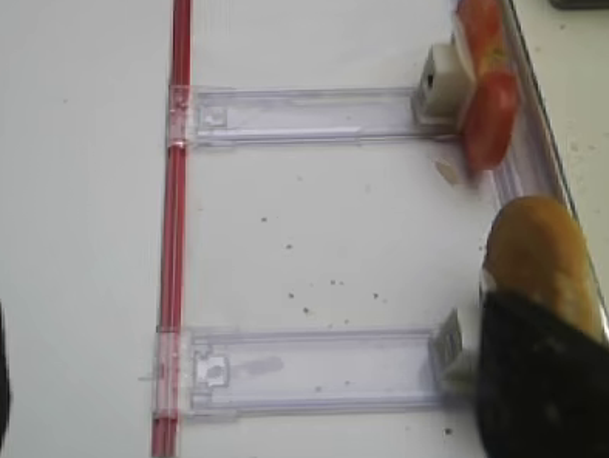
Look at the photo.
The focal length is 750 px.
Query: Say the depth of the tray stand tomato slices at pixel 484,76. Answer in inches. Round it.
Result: The tray stand tomato slices at pixel 484,76 sits about 14in away.
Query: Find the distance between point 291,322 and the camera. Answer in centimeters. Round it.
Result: Around 35cm.
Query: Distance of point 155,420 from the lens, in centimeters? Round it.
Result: Looks like 32cm.
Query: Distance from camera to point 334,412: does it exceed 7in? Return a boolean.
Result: True
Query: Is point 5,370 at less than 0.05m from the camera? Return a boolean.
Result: False
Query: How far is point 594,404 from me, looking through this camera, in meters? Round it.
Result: 0.09m or so.
